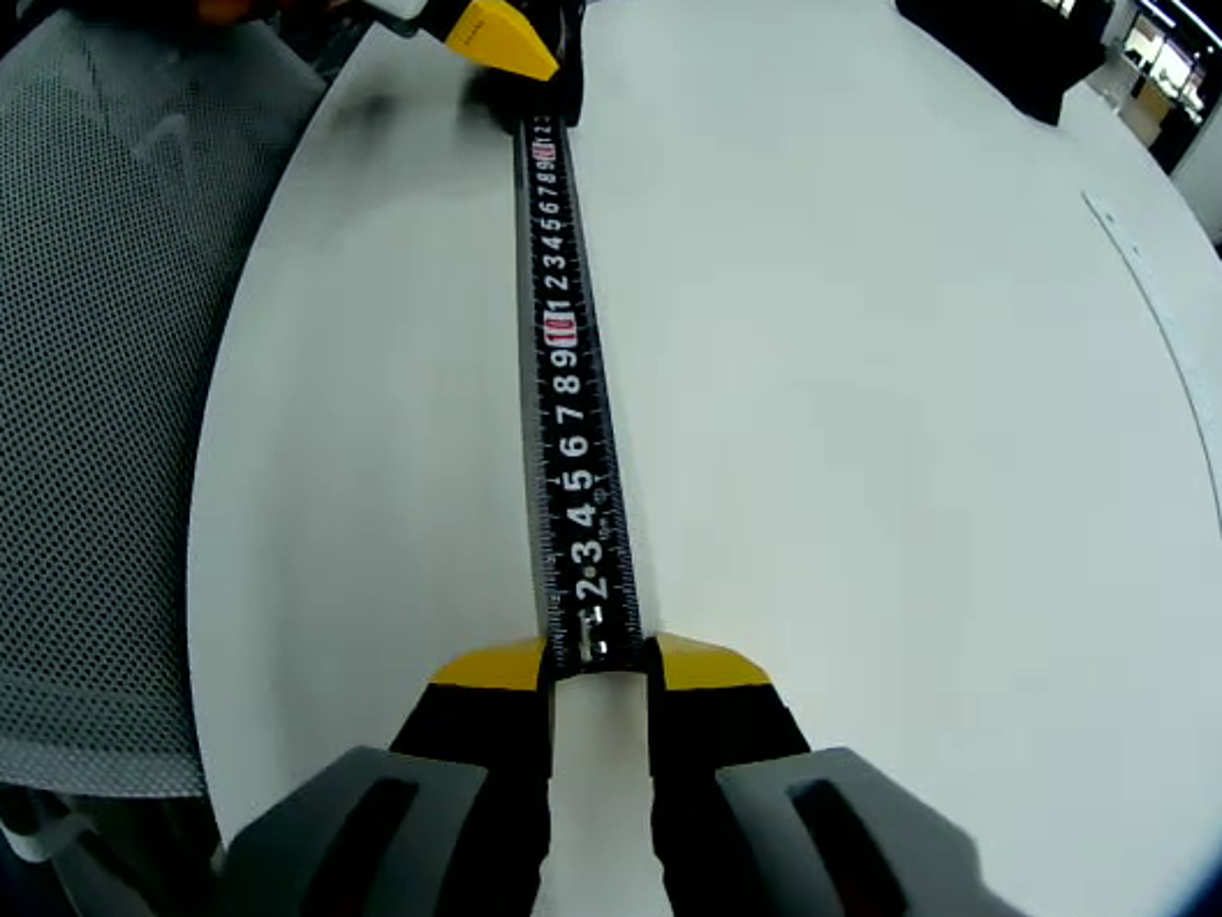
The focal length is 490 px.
[request] The tape measure at pixel [584, 559] less wide than 0.4 inches? Return JSON.
[reply] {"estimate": false}
[request] the depth at the tape measure at pixel [584, 559] (inches)? Return JSON.
[reply] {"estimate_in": 4.8}
